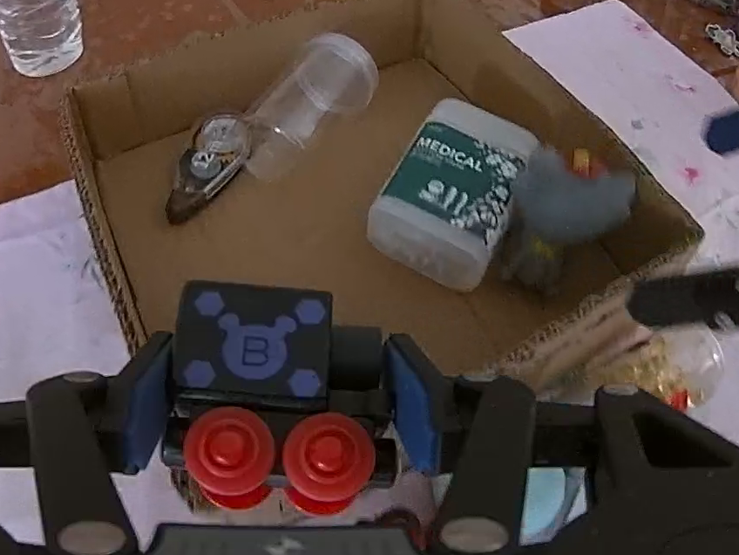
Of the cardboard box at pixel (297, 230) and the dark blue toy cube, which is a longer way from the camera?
the cardboard box
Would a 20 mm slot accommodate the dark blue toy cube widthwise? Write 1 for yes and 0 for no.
0
